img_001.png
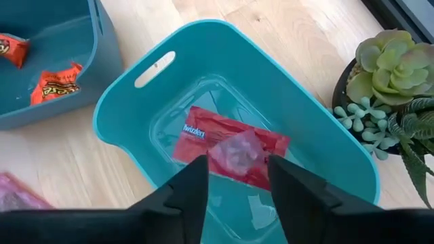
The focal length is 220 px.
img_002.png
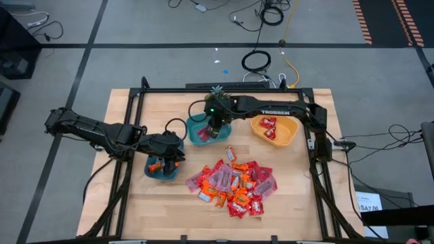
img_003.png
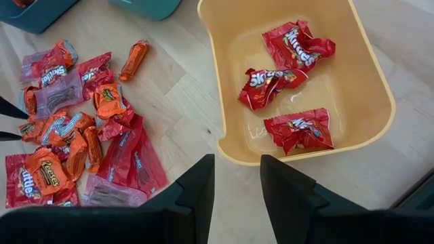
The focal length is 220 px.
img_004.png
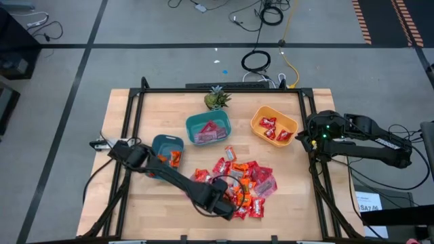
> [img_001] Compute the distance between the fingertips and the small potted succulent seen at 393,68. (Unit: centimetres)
About 15.6 centimetres.
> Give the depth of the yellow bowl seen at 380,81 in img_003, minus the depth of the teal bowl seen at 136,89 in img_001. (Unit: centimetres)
-3.0 centimetres.
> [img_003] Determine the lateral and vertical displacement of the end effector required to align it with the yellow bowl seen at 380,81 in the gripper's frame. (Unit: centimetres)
11.6 centimetres to the right, 2.8 centimetres up.
